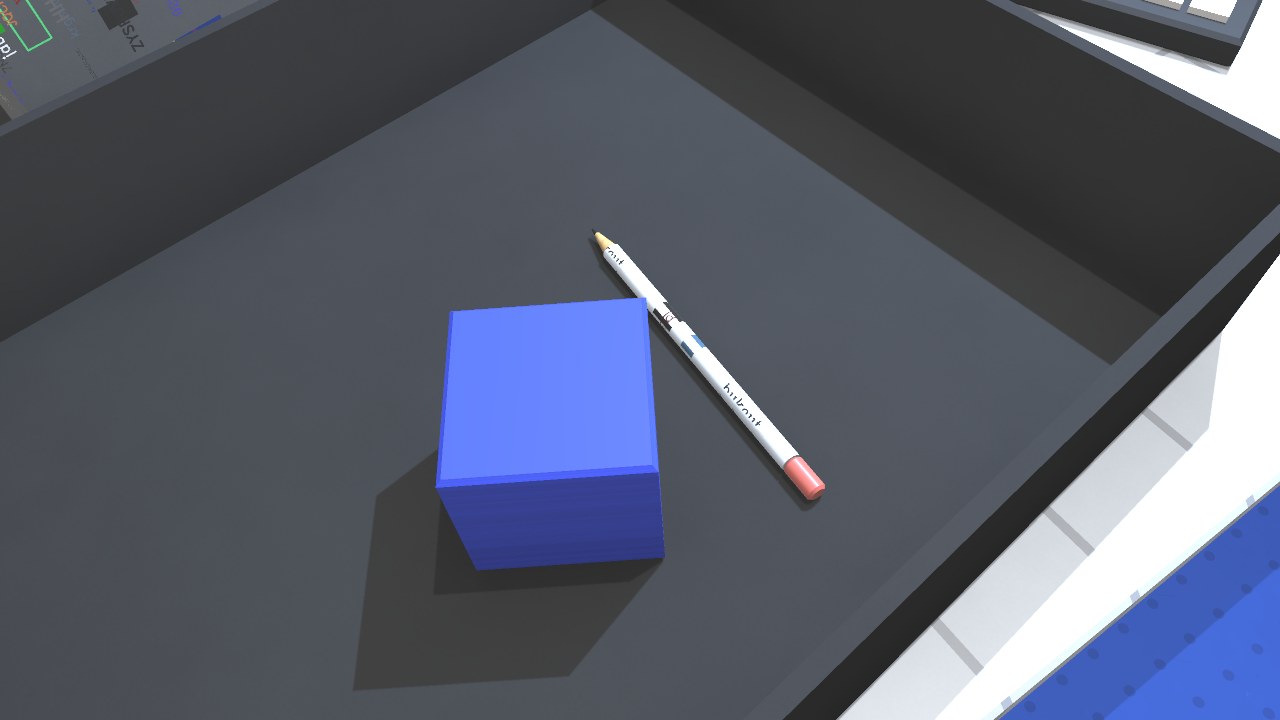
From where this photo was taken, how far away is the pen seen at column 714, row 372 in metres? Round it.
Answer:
0.32
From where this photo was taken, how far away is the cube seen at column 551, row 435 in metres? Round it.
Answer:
0.25
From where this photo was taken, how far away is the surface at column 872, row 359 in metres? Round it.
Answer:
0.33
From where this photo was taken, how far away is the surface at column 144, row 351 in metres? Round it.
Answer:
0.35
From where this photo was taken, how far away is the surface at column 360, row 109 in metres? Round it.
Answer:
0.40
